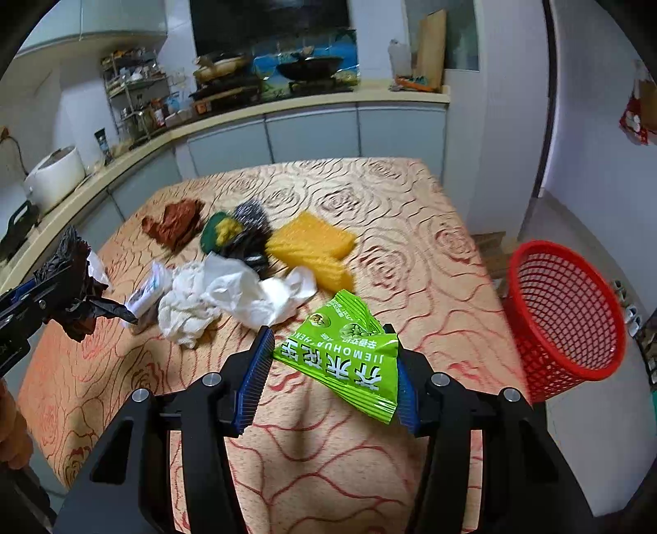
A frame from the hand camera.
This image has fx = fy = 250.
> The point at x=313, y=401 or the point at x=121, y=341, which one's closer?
point at x=313, y=401
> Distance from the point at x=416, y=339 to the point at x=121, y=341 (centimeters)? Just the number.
30.4
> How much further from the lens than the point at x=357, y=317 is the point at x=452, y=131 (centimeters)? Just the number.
71.0
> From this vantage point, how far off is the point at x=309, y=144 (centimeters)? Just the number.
93.1
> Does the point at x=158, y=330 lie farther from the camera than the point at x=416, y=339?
yes
